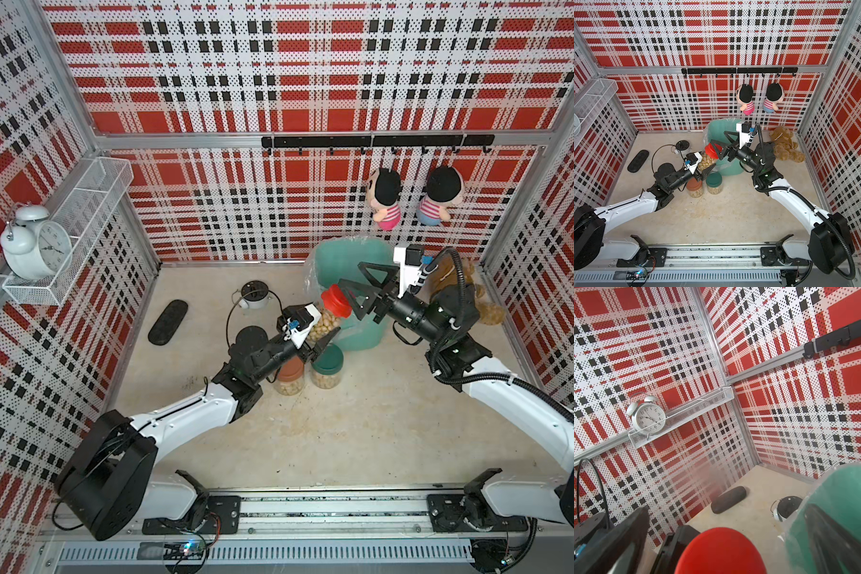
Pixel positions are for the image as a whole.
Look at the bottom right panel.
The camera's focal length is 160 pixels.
Q1. Estimate the left/right move needed to align the gripper with the red lid at (721,550). I need it in cm. Answer in a sentence.
A1. To be in line with the red lid at (721,550), the fingertips should slide 0.3 centimetres to the left.

Q2. how far away is the red lid at (721,550) from the camera in this shot
I need it in cm. Answer in a sentence.
A2. The camera depth at the red lid at (721,550) is 10.9 centimetres.

